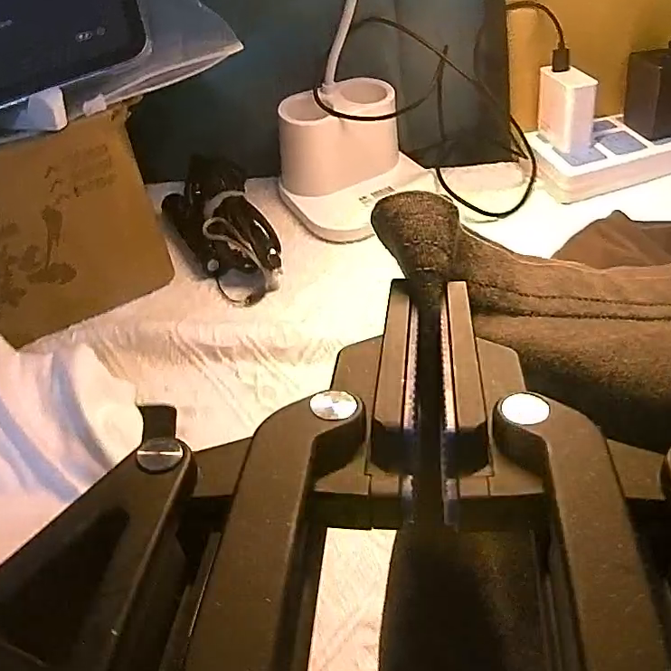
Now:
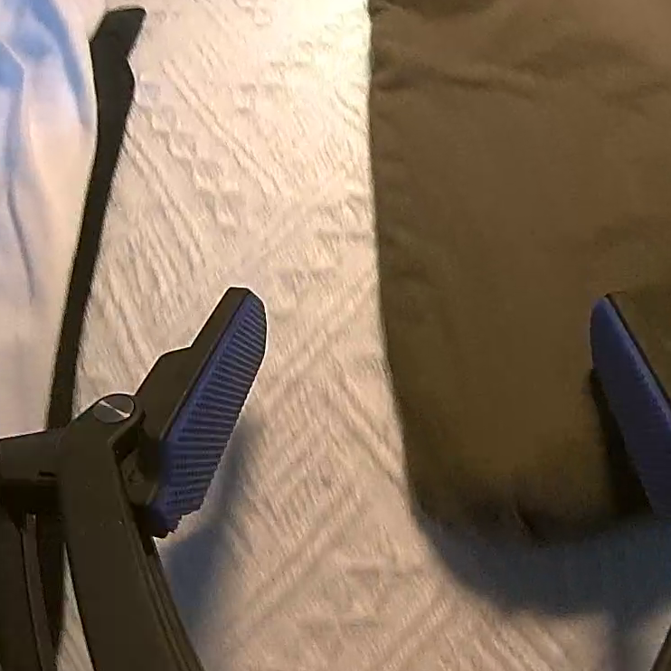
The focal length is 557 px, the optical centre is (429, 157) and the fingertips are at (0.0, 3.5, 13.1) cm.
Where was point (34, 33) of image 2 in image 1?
[83, 461]
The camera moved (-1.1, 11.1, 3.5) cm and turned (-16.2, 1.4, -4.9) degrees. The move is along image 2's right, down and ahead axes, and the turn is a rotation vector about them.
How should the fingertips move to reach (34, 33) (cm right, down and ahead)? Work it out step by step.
Match in image 1: (83, 461)
Lens distortion: too large to triangulate
Estimated depth: about 17.0 cm
Right of the camera: about -15.1 cm
Down from the camera: about -4.8 cm
Offset = (right, down, depth) - fingertips = (-15.1, -4.8, 17.0) - (0.0, 3.5, 13.1) = (-15.1, -8.3, 3.9) cm
Would the fingertips close on that exact spot? no
